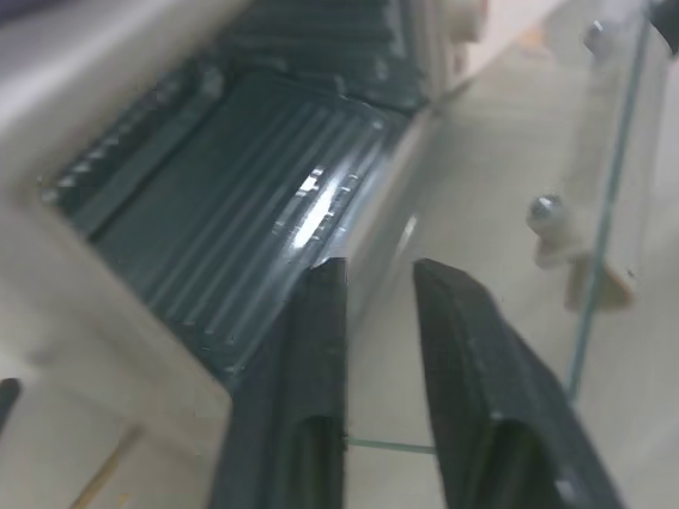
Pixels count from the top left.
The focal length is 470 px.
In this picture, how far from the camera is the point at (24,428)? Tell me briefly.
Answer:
The camera depth at the point at (24,428) is 0.283 m.
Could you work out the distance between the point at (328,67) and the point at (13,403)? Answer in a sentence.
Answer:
The vector from the point at (328,67) to the point at (13,403) has a length of 0.300 m.
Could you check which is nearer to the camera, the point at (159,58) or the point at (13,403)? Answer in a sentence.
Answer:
The point at (159,58) and the point at (13,403) differ in depth, and the closer of them is the point at (159,58).
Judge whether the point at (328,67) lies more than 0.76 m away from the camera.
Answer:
nope
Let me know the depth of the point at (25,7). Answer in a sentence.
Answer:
From the viewpoint of this photo, the point at (25,7) is 0.118 m away.
